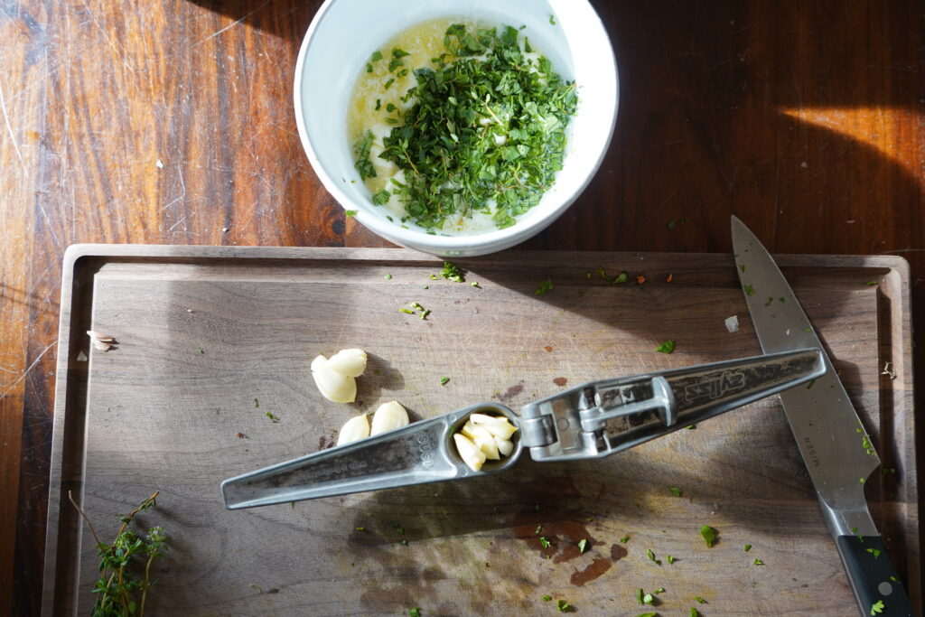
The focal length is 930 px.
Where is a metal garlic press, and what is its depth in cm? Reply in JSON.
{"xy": [536, 432], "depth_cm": 47.9}
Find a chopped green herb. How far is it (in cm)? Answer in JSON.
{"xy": [480, 129], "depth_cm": 51.9}
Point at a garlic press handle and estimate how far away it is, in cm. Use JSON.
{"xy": [654, 404], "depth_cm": 47.7}
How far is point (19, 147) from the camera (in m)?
0.572
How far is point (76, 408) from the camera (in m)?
0.536
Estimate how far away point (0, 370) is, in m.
0.565
